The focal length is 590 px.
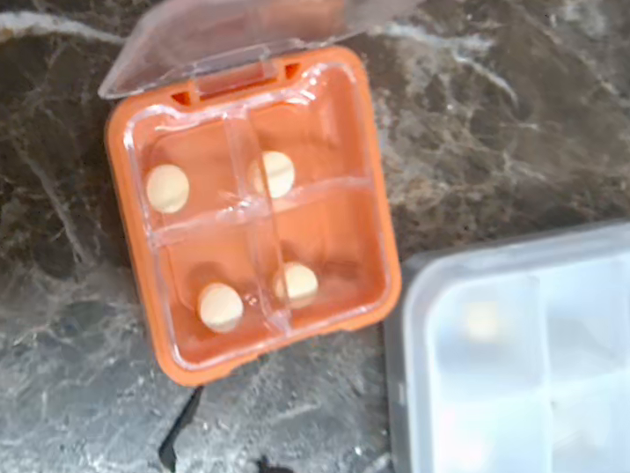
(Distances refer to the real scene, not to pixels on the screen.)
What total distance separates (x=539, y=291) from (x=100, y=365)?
120 mm

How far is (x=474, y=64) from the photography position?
0.19m

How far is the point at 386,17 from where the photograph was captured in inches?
6.87

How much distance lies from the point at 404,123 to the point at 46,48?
0.10m

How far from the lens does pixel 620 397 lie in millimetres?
205

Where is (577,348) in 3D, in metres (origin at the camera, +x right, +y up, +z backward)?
(0.066, -0.027, -0.196)

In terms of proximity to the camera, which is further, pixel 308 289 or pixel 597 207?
pixel 597 207

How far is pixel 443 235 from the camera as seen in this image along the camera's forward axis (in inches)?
7.79

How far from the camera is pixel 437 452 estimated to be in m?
0.18

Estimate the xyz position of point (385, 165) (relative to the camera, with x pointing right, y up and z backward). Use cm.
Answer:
(1.8, 2.0, -18.5)

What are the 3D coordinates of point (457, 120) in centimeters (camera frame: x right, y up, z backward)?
(3.9, 3.3, -19.4)

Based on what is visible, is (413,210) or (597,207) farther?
(597,207)

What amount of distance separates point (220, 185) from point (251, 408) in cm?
6.2

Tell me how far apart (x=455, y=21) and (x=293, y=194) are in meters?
0.07

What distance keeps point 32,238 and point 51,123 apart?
0.03 metres

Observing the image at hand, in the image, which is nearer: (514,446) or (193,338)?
(193,338)

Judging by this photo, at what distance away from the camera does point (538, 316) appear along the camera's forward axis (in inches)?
7.49

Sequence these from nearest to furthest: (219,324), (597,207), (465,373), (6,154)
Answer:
(6,154)
(219,324)
(465,373)
(597,207)

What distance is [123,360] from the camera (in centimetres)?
15.4

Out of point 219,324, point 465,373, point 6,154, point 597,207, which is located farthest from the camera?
point 597,207

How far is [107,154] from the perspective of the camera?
0.471 feet

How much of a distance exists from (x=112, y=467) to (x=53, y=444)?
0.02m

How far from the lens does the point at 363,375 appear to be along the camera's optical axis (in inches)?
7.55
